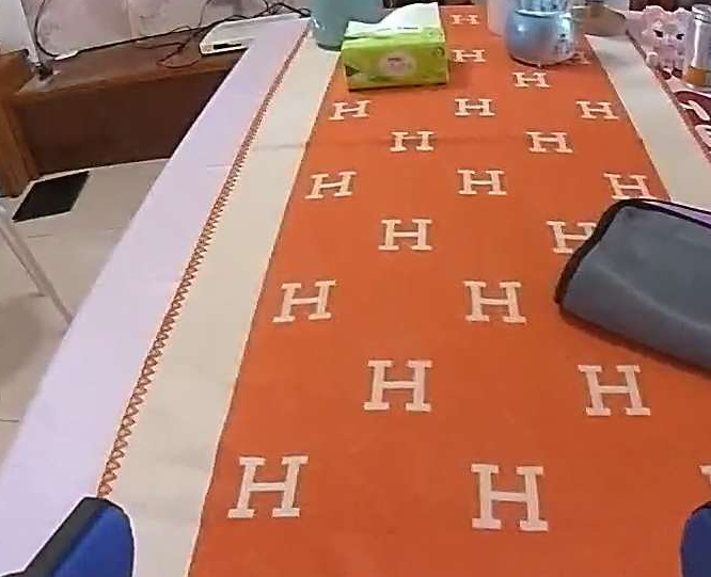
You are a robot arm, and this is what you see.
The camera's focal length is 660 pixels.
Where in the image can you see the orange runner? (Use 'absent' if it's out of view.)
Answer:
457,409
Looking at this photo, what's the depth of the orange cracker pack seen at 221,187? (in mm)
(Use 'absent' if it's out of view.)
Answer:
absent
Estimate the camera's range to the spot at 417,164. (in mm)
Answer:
674 millimeters.
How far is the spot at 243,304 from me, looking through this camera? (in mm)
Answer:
537 millimeters.
